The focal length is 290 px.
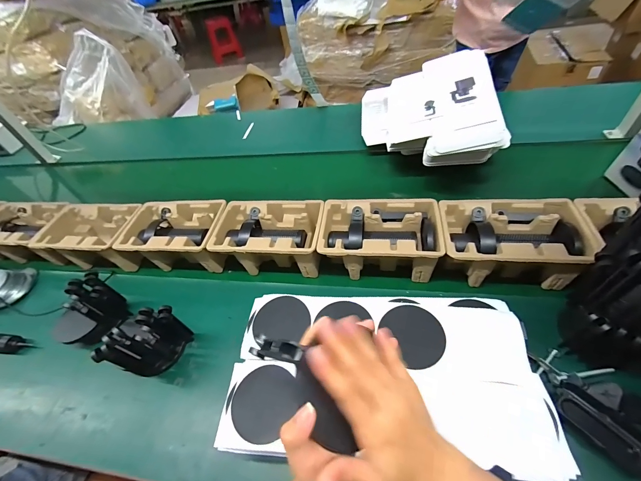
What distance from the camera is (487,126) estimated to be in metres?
0.680

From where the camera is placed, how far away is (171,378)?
52.0 centimetres

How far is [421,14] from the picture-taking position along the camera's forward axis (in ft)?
5.266

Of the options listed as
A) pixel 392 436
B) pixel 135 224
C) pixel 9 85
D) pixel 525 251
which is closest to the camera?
pixel 392 436

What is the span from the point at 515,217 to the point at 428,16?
1.623 metres

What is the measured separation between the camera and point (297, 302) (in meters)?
0.489

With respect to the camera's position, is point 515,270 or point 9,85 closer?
point 515,270

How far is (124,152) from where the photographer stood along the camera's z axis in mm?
1257

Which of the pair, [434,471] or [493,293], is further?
[493,293]

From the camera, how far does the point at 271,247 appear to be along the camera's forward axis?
55.8cm

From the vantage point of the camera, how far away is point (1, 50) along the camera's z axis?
1.690m

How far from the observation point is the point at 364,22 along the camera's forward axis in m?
1.628

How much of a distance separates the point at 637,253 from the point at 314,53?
1.993 m

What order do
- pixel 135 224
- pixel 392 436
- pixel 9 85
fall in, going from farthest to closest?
pixel 9 85 > pixel 135 224 > pixel 392 436

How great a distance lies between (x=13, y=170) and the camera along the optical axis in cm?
140.2

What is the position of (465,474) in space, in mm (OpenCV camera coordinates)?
(126, 202, 249)

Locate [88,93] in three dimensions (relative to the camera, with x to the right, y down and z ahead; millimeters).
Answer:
(-1104, -698, 1368)

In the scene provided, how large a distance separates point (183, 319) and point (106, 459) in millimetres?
240

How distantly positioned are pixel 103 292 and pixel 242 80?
7.045ft

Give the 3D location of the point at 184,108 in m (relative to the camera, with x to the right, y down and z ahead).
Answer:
(-1.110, -1.073, 2.344)

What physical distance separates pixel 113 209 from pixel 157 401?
1.614ft

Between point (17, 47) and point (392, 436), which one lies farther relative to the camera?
point (17, 47)

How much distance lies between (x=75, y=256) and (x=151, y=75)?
2063 millimetres
